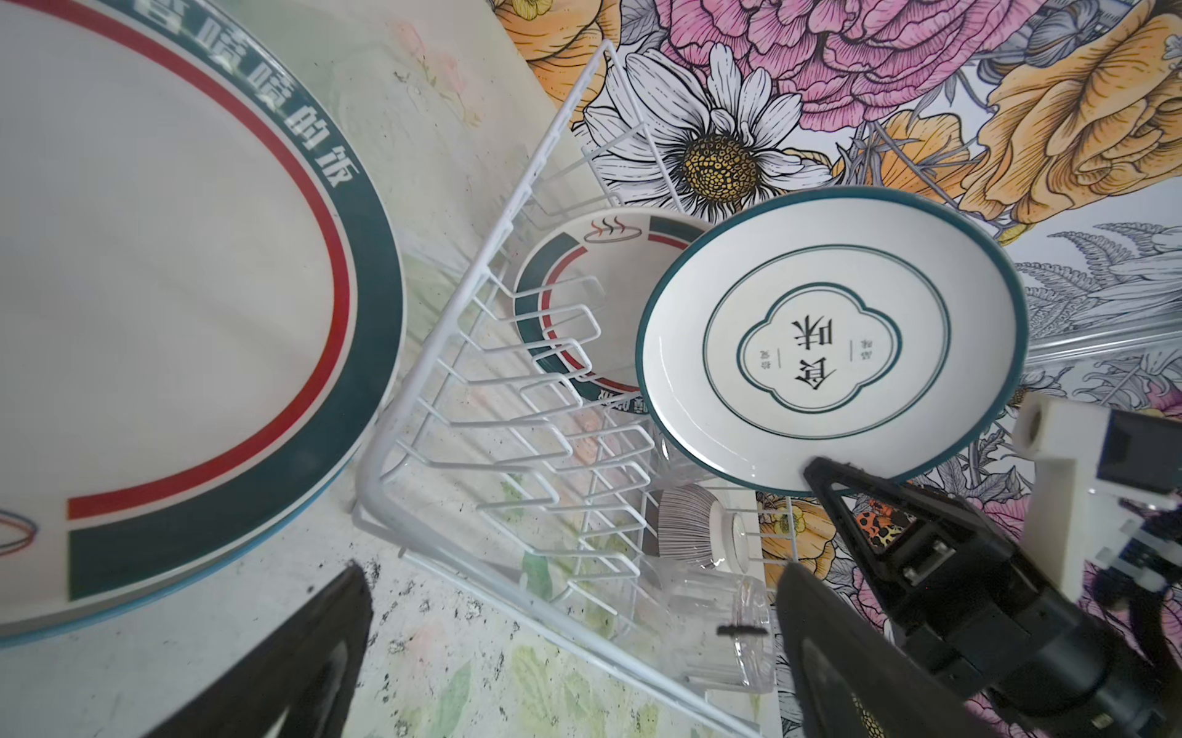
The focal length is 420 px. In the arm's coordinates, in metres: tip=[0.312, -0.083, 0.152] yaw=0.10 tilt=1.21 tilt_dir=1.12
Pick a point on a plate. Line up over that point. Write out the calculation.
Plate: at (691, 384)
Where the gripper would land: (288, 589)
Error right in the picture ≈ 0.150 m
Error up in the picture ≈ 0.103 m
Picture right, in the arm's axes = (cos(yaw), sin(yaw)) = (cos(0.10), sin(0.10)) = (0.995, 0.100)
Picture up, in the arm's axes = (-sin(yaw), cos(yaw)) = (-0.100, 0.995)
Move = error right × picture right + error up × picture up = 0.150 × (0.995, 0.100) + 0.103 × (-0.100, 0.995) = (0.139, 0.117) m
New position = tip + move = (0.312, -0.083) + (0.139, 0.117) = (0.451, 0.034) m
Distance to move = √(0.139² + 0.117²) = 0.182 m
Lined up already (within 0.02 m)? 0.182 ≥ 0.02, so no
